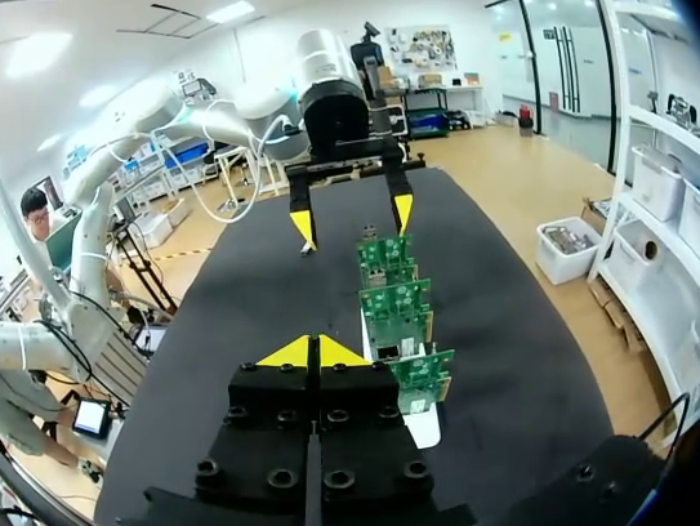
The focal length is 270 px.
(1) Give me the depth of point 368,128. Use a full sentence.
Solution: The estimated depth of point 368,128 from the camera is 28 cm.
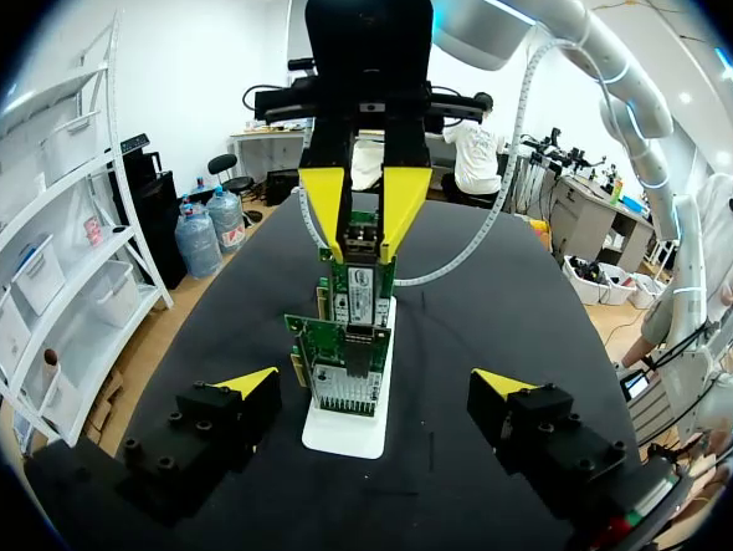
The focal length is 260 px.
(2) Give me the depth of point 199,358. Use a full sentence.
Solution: The estimated depth of point 199,358 from the camera is 27 cm.
